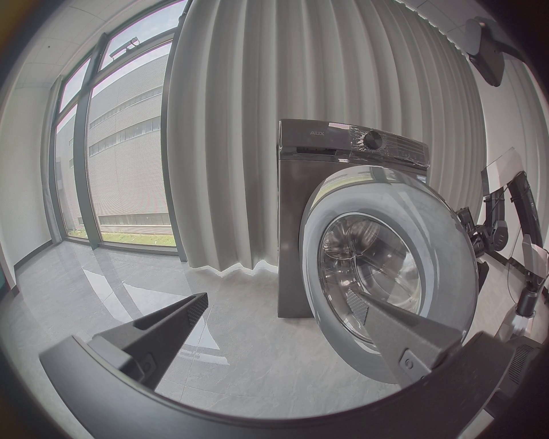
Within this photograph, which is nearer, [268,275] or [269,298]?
[269,298]

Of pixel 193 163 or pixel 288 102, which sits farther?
pixel 193 163

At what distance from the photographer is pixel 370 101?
0.670 m

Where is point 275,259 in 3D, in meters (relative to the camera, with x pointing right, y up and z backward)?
(0.011, -0.276, -1.004)

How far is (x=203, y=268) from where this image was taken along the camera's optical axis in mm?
1039

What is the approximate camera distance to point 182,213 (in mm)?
872

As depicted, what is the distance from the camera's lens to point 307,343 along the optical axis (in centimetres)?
52.9

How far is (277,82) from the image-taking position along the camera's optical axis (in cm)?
63.9

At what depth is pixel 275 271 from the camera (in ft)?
3.369

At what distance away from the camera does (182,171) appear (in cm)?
80.1

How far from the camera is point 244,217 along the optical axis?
0.889m

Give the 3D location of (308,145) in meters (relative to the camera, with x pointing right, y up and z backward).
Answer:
(0.099, 0.215, -0.396)

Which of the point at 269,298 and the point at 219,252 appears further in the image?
the point at 219,252

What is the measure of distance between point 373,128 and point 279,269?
59.8 cm

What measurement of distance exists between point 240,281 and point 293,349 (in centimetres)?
54.5

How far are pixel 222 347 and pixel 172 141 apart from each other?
1.113 metres

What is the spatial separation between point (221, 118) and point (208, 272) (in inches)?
40.15
